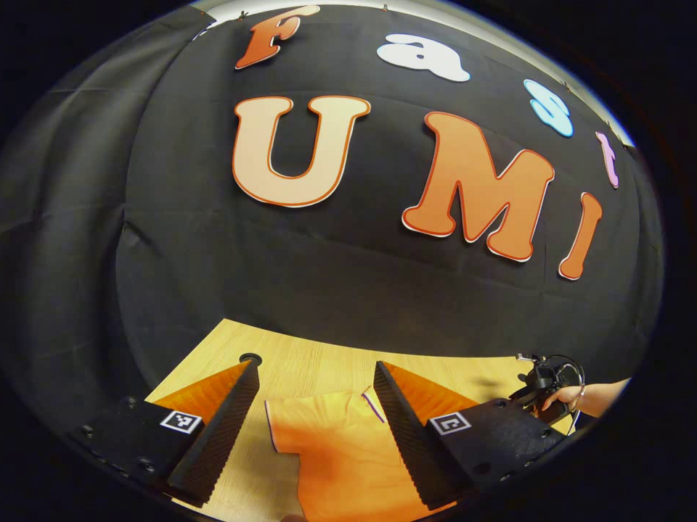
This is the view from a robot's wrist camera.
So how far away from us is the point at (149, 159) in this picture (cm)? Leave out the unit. 38
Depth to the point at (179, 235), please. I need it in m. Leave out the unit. 0.50
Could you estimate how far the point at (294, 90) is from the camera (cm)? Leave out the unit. 40
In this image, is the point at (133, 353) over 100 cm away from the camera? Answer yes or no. No.
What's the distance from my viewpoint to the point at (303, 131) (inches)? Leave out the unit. 18
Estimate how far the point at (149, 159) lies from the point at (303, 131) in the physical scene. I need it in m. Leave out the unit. 0.42
